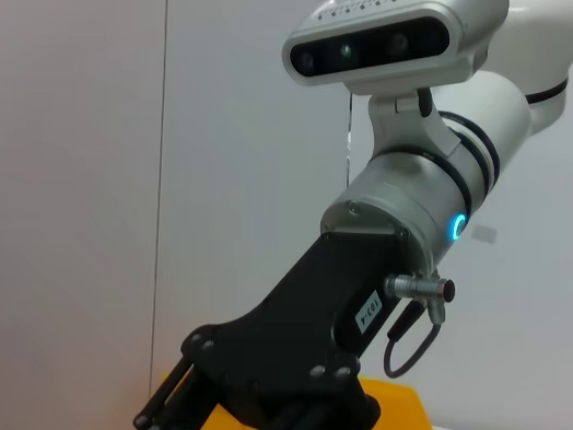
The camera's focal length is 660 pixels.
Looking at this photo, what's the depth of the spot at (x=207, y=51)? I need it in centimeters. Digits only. 71
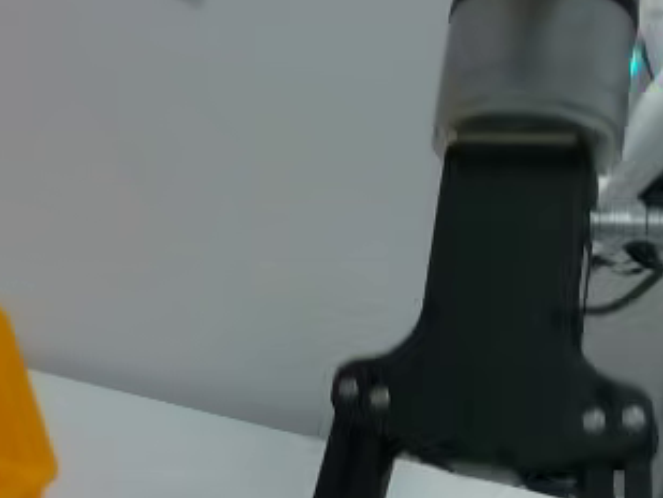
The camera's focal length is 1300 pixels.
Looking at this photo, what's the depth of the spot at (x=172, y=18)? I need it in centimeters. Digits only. 83
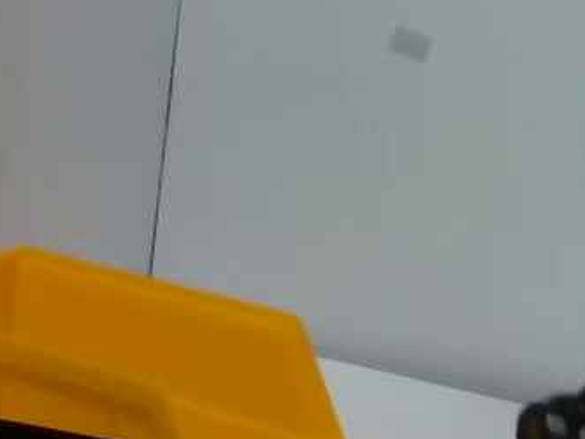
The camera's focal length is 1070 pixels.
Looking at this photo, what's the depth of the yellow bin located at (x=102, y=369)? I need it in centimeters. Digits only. 45
